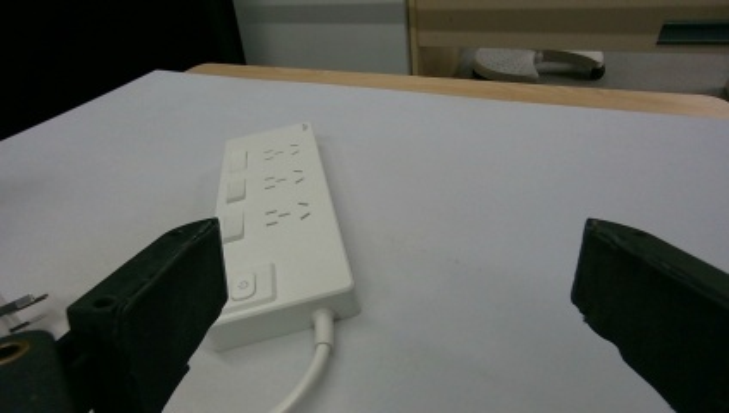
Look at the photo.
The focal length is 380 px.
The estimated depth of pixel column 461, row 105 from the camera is 40.5 cm.
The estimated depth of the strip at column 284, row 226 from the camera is 25.0 cm.
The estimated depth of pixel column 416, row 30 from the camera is 146.0 cm.
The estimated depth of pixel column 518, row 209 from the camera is 26.8 cm.
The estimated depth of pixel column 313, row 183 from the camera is 28.4 cm.
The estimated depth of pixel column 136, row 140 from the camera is 44.6 cm.
